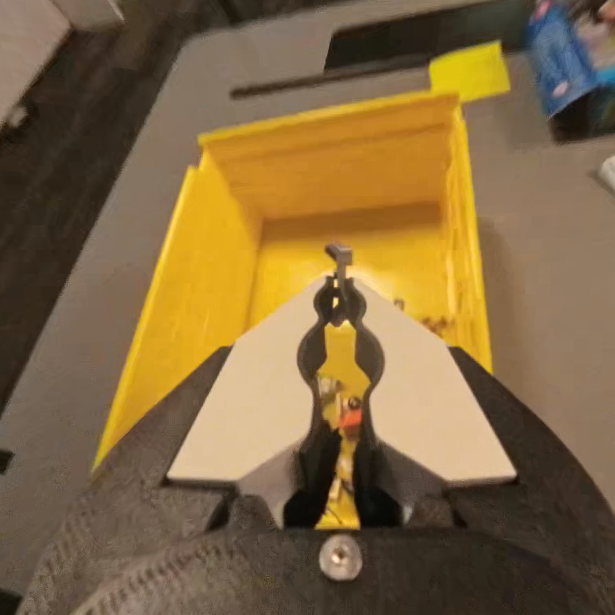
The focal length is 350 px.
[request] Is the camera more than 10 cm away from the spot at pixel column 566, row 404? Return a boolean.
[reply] true
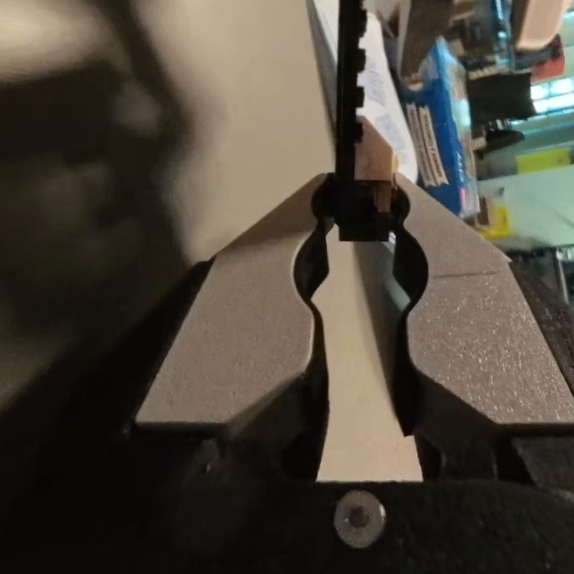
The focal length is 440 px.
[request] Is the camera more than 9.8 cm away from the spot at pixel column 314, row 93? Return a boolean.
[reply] true
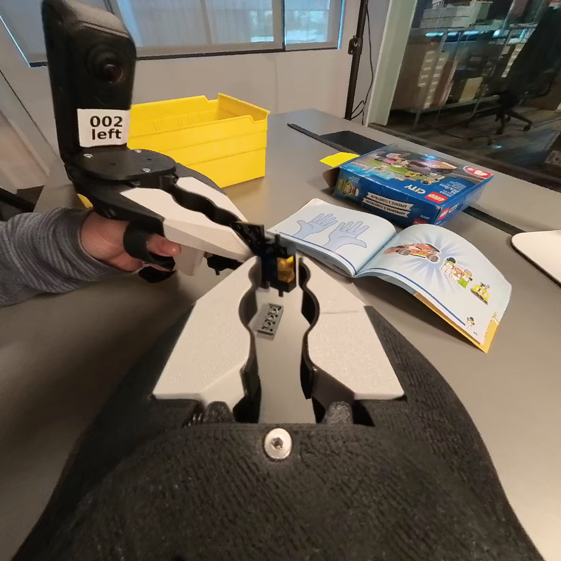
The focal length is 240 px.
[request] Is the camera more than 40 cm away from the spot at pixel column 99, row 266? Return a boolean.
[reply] false
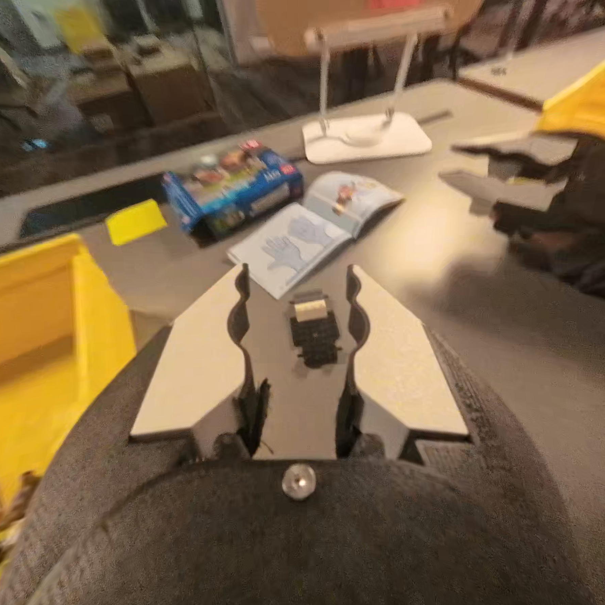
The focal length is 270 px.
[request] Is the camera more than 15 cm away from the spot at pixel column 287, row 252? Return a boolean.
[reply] true
